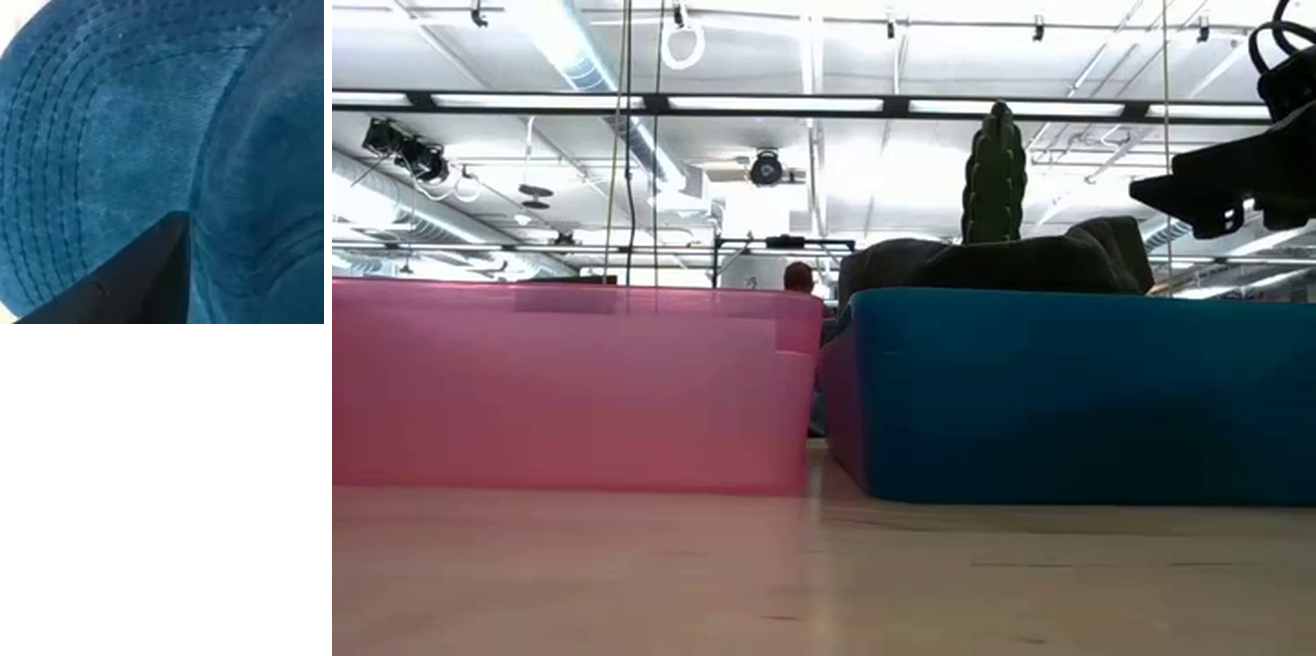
[request] What is the distance between the camera and the brim at pixel (82, 95)? Answer in centimeters. Number only.
[reply] 14.8
[request] Measure how far the point at (249, 239) and the brim at pixel (82, 95) are from each other. Answer in centimeters. Number only.
[reply] 6.1
[request] From where the camera is, is the point at (275, 77) the more distant one compared to the point at (121, 114)? (yes/no)
[reply] No
[request] Let me know the depth of the point at (270, 211). Answer in centimeters. Number only.
[reply] 13.6
[request] Tell me which of the point at (156, 313) and the point at (77, 95) sits nearer to the lens.
[reply] point at (156, 313)
[request] Compute the depth of the point at (249, 239) in camera coordinates. Answer in centimeters. Number only.
[reply] 14.0
[request] How far from the camera would you say the point at (223, 24) is? Answer in centimeters. Number only.
[reply] 12.9
